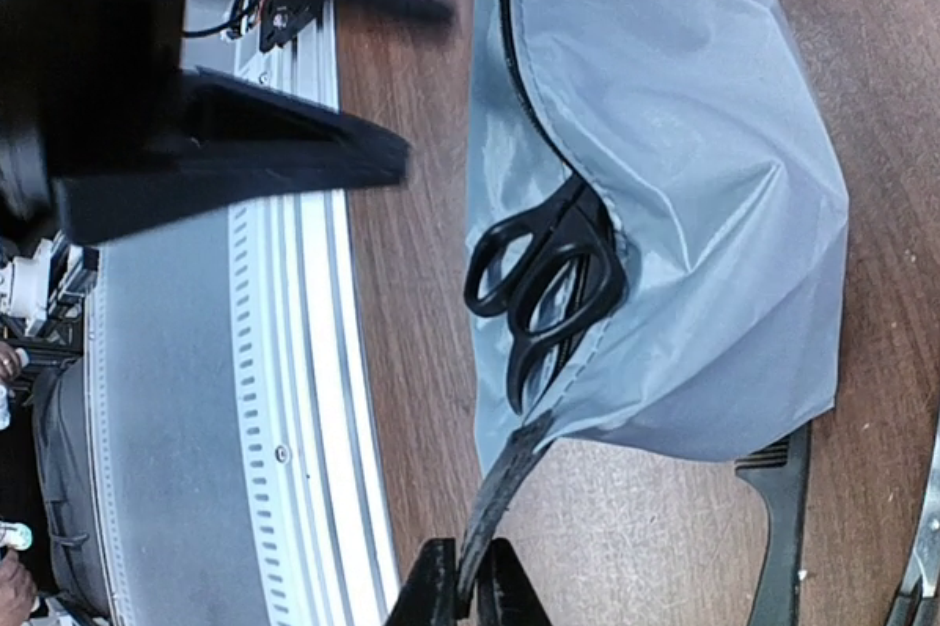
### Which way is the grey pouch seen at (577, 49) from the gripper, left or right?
Right.

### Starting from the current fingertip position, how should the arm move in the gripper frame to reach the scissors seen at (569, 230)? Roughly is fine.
You'd move 0.02 meters to the right, 0.05 meters up and 0.05 meters forward.

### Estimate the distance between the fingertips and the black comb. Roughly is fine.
About 0.12 meters from the black comb.

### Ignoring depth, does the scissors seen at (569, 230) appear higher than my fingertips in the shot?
Yes.

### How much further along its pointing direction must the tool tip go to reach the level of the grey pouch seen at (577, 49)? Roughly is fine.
0.07 meters ahead.

